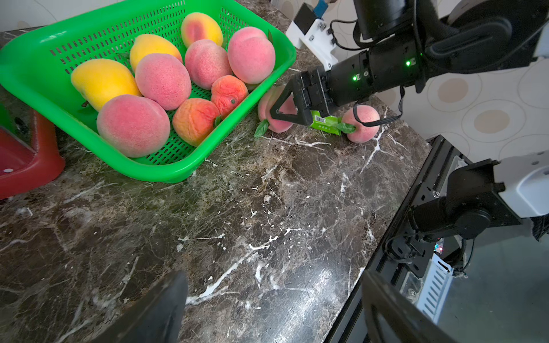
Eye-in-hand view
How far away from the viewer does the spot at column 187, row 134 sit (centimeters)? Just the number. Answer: 29.4
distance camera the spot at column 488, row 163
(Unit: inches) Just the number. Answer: 11.1
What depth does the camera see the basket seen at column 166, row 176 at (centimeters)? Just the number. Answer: 20.8
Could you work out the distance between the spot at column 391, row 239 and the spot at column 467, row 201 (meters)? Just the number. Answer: 0.126
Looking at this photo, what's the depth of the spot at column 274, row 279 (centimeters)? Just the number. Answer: 28.0
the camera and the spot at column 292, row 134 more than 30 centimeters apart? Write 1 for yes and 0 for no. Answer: 1
